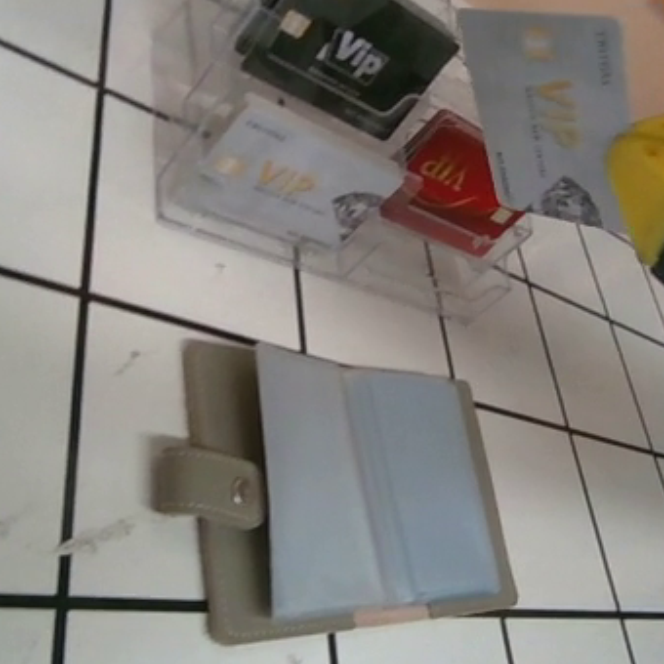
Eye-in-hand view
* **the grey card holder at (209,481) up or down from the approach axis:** Down.
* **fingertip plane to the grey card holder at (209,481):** 12.1 centimetres.
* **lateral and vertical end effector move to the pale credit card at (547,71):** Right by 6.3 centimetres, then up by 2.0 centimetres.
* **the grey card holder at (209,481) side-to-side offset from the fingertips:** Left by 4.2 centimetres.
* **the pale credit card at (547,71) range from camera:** 23.6 centimetres.
